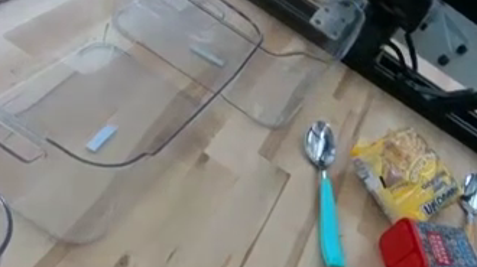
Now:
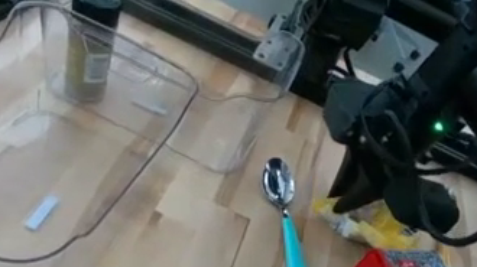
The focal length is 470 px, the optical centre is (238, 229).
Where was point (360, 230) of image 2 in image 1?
[393, 199]
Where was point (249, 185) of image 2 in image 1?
[292, 143]
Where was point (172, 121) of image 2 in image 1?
[230, 71]
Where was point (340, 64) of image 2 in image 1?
[396, 42]
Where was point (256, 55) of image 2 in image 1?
[313, 21]
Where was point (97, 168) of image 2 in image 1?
[154, 105]
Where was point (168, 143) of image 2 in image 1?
[223, 92]
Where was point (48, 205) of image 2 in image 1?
[107, 132]
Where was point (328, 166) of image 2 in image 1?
[369, 137]
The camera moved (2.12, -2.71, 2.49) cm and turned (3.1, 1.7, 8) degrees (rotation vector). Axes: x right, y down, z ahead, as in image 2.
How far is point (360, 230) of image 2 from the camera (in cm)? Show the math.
In image 1: (393, 199)
Lens distortion: small
With the camera's turn undone = (393, 199) rotated by (-3.1, -1.7, -8) degrees = (373, 205)
Shift in y = 205 - 230 = -25 px
Pixels from centre = 205 - 229 = -24 px
Depth = (focal length * move down - pixels from centre * move ahead) / shift = (470 * (-2.71) - (-24) * 2.49) / (-25) = (-1273.7 - (-59.76)) / (-25) = -1213.94 / (-25) = 48.6 cm
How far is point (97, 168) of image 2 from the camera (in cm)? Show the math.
In image 1: (154, 105)
Lens distortion: small
With the camera's turn undone = (154, 105) rotated by (-3.1, -1.7, -8) degrees = (126, 145)
Shift in x = 126 - 97 = 29 px
Pixels from centre = 126 - 238 = -112 px
Depth = (focal length * move right - pixels from centre * move ahead) / shift = (470 * 2.12 - (-112) * 2.49) / 29 = (996.4 - (-278.88)) / 29 = 1275.28 / 29 = 44.0 cm
